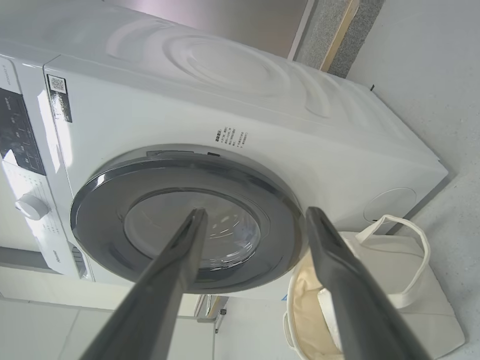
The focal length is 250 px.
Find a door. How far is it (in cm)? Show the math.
Position in the image: (102, 220)
Edges: (75, 199), (300, 244)
Size in the image = sqrt((300 - 75)^2 + (244 - 199)^2) = 229 px
True size ≈ 42.9 cm
Distance from the camera = focal length * true size / size in the image = 250 * 42.9 / 229 = 46.8 cm
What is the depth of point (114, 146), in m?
0.396
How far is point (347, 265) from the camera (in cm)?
7.6
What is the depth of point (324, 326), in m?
0.592
